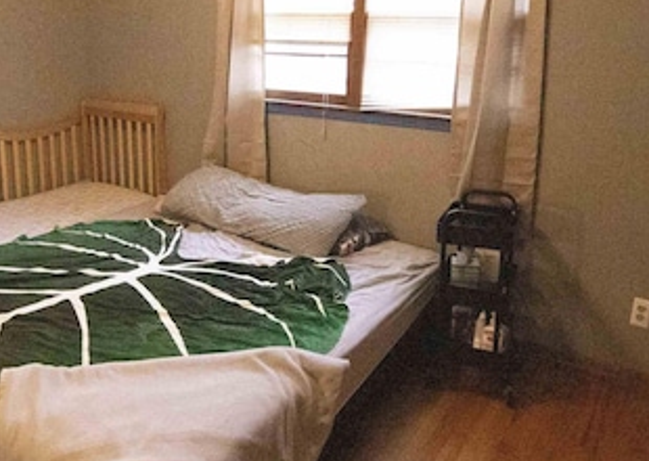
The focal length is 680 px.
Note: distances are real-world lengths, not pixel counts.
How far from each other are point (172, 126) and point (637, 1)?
7.66ft

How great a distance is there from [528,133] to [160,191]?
2041 millimetres

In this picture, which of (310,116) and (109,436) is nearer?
(109,436)

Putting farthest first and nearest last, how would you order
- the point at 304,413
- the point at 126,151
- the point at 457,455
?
the point at 126,151, the point at 457,455, the point at 304,413

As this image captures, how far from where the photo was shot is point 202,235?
10.2 feet

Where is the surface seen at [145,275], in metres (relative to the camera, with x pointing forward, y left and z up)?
(2.58, 0.70, -0.18)

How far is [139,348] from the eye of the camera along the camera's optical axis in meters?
2.01

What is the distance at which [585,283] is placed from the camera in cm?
302

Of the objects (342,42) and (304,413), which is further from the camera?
(342,42)

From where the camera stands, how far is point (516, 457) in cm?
249

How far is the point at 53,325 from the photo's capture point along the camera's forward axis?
6.86 ft

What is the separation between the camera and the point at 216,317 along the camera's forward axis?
2.29 metres

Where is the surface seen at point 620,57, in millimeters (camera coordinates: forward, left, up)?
(2773, -1096, 656)

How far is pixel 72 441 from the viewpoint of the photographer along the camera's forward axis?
154cm

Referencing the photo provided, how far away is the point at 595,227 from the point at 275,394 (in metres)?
1.70

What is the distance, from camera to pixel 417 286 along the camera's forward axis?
2883 millimetres

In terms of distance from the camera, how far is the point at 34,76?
12.3 ft

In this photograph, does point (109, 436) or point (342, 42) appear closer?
point (109, 436)

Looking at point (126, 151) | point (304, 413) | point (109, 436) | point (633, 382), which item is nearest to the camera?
point (109, 436)

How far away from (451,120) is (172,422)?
194cm

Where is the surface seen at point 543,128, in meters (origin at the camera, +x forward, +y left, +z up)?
(2.96, -0.87, 0.42)

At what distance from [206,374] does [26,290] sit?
0.89 m

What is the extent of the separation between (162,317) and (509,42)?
70.2 inches
